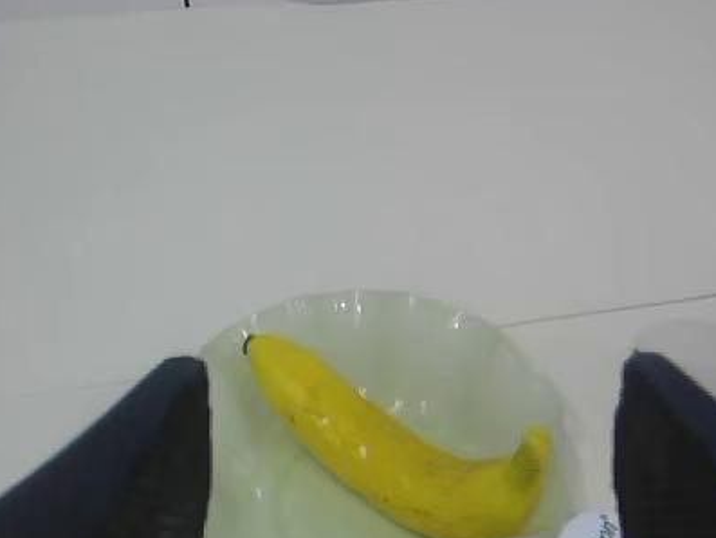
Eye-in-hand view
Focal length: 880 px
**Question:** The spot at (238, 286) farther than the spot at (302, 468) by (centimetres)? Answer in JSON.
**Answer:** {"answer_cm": 12.7}

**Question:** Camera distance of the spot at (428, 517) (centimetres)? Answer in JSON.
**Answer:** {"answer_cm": 45.6}

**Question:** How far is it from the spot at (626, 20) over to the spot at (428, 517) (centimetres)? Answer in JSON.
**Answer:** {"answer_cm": 70.8}

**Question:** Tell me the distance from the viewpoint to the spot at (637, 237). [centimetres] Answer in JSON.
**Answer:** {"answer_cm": 66.5}

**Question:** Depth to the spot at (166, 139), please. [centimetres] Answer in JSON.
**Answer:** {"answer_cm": 80.0}

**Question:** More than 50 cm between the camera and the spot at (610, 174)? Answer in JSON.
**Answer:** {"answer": true}

